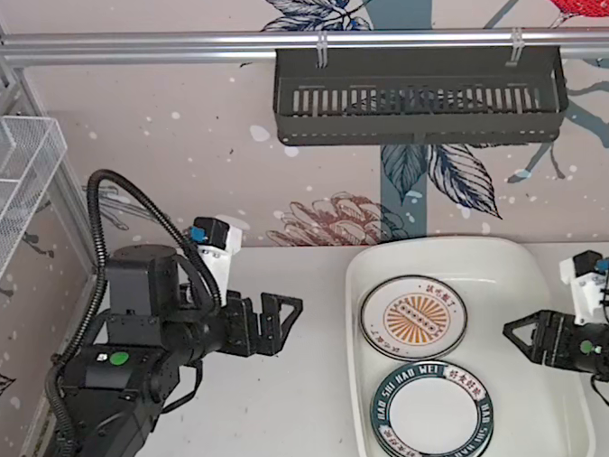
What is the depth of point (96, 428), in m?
0.514
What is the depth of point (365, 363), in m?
1.062
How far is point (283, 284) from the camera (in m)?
1.275
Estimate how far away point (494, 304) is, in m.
1.121
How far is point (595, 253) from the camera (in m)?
0.805
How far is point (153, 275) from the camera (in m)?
0.604
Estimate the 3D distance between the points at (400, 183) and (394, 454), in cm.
49.6
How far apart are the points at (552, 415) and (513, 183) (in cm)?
41.9
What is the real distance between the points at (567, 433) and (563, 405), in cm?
4.4
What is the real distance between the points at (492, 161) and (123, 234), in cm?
69.8
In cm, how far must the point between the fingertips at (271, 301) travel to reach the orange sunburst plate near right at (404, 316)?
36.2
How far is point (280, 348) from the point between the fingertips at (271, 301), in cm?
9.4
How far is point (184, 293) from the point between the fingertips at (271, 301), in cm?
11.0
